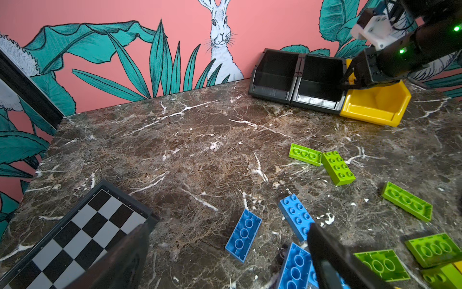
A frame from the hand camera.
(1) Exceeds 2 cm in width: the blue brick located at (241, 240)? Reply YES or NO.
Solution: YES
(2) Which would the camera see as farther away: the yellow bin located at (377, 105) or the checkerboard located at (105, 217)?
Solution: yellow bin
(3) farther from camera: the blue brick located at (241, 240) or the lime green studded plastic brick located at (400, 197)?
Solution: lime green studded plastic brick
